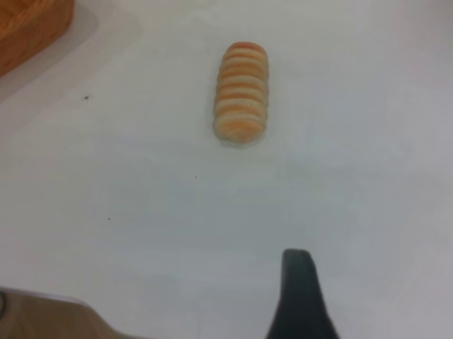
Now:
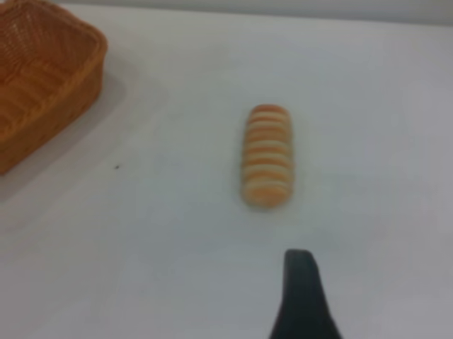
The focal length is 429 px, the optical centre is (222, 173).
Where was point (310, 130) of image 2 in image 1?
[285, 72]
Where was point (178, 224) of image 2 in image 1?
[150, 156]
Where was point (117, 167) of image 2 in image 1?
[87, 98]
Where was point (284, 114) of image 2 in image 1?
[261, 52]
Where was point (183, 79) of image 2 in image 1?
[159, 15]
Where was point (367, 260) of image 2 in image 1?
[333, 195]
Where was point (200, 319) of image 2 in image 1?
[169, 245]
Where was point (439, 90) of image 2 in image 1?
[412, 40]
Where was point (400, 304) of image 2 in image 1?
[363, 235]
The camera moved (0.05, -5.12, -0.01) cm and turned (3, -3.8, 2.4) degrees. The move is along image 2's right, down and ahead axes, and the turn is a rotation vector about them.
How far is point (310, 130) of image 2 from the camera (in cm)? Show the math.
Same point in image 1: (285, 72)
Lens distortion: small
With the camera's turn undone = (285, 72) rotated by (-3, 3.8, -2.4) degrees = (310, 91)
Shift in y = 91 - 130 = -39 px
Pixels from centre = 91 - 173 = -82 px
Depth = (focal length · move down - pixels from centre · move ahead) / shift = (429 · (-5.12) - (-82) · (-0.01)) / (-39) = (-2196.48 - 0.82) / (-39) = -2197.3 / (-39) = 56.3 cm
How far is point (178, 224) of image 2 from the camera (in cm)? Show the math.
Same point in image 1: (150, 156)
Lens distortion: small
With the camera's turn undone = (150, 156) rotated by (-3, 3.8, -2.4) degrees = (179, 181)
Shift in y = 181 - 224 = -43 px
Pixels from centre = 181 - 173 = 8 px
Depth = (focal length · move down - pixels from centre · move ahead) / shift = (429 · (-5.12) - 8 · (-0.01)) / (-43) = (-2196.48 - (-0.08)) / (-43) = -2196.4 / (-43) = 51.1 cm
